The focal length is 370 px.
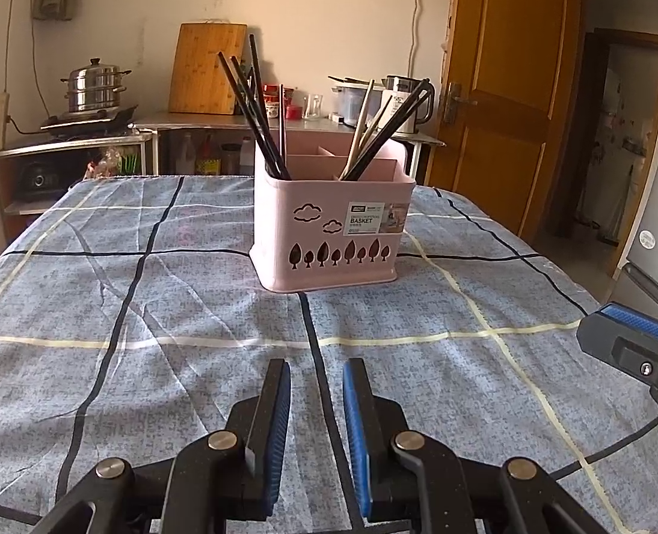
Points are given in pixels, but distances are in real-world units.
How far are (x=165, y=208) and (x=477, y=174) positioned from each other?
1514 millimetres

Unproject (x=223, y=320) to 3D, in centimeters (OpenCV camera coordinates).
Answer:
(-8.8, 4.4, 29.7)

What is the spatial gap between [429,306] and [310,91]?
5.131 feet

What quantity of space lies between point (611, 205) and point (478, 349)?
399.4 centimetres

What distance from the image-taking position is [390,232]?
1.228 feet

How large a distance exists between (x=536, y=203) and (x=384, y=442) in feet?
6.80

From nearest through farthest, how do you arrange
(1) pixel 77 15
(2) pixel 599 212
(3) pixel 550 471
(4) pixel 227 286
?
1. (3) pixel 550 471
2. (4) pixel 227 286
3. (1) pixel 77 15
4. (2) pixel 599 212

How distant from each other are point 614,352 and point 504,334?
0.695 feet

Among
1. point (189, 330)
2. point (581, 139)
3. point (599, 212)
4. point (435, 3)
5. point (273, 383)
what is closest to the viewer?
point (273, 383)

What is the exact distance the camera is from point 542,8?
1.24 metres

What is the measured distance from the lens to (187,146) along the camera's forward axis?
150.4cm

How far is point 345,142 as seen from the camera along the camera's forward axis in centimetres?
40.2

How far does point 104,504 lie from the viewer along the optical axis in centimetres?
5.3

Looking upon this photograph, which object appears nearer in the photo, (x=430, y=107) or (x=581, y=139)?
(x=430, y=107)

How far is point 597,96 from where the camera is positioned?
2381 millimetres

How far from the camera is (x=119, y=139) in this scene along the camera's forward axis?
110.2 cm

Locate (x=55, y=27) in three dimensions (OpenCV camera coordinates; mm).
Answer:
(-1315, -1179, 1133)

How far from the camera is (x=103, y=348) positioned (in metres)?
0.25

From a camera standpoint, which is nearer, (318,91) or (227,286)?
(227,286)

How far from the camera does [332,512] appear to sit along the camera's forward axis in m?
0.17

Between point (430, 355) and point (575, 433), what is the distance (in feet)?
0.46

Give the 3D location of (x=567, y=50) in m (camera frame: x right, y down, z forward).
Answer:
(1.228, -1.114, 1.359)

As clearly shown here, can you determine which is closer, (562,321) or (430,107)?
(562,321)
